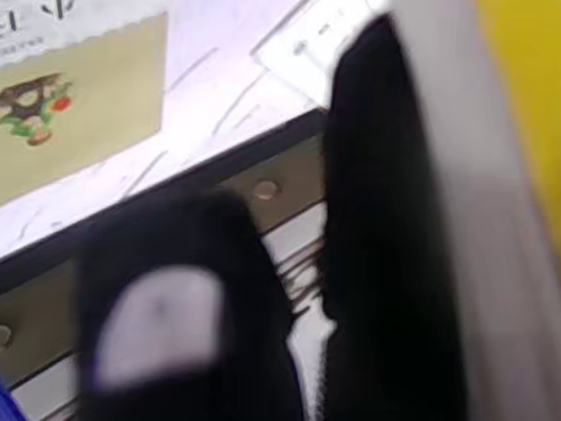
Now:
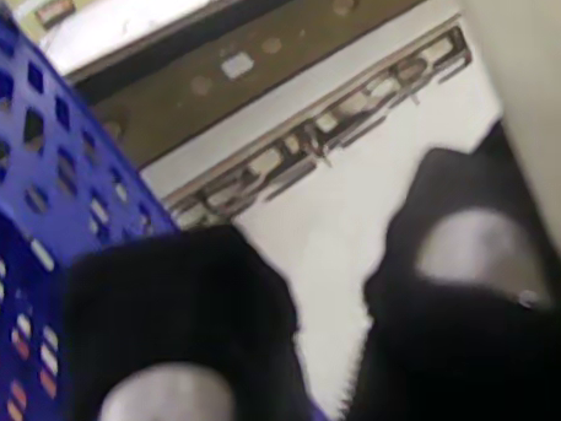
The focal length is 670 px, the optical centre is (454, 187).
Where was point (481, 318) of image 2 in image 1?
moved
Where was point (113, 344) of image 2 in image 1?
on the gripper
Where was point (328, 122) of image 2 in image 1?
hidden
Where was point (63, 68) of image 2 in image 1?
out of view
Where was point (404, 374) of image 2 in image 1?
on the gripper
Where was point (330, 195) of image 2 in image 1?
hidden
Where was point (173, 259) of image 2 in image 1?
on the gripper
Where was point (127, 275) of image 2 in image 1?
on the gripper
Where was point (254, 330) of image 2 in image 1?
on the gripper
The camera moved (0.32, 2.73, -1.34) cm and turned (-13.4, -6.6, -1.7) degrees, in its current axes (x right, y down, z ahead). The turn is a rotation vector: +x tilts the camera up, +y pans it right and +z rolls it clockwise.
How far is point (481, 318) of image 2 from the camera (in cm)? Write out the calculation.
Same point in image 1: it moved, so can't triangulate
Estimated depth ~ 7.3 cm
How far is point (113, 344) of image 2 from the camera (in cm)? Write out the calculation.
Same point in image 1: it moves with the camera, so can't triangulate
Estimated depth ~ 7.5 cm
